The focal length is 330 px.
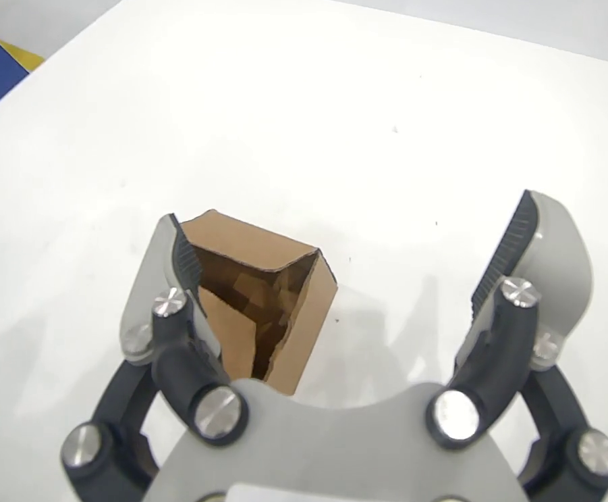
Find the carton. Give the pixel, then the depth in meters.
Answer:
(308, 319), 0.216 meters

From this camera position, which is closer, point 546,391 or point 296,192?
point 546,391

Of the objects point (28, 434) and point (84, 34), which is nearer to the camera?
point (28, 434)

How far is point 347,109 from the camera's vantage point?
323 millimetres

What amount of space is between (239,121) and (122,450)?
322mm

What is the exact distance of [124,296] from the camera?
29.0 centimetres

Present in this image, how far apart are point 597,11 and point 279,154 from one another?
1879 mm

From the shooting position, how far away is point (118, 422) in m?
0.081

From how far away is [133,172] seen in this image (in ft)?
1.117

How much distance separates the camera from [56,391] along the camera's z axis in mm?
272

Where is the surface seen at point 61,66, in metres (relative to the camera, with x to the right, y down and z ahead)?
(-0.353, -0.263, 0.443)

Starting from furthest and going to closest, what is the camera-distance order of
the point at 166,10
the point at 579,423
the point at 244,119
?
the point at 166,10 > the point at 244,119 > the point at 579,423

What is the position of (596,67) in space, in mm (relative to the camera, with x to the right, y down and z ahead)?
(319, -195, 287)

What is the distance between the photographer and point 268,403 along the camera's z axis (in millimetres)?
65

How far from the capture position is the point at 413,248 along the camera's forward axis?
258 millimetres

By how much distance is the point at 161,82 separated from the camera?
0.390 meters

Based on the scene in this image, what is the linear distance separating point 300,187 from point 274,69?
0.176m

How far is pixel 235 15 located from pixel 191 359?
0.501 meters
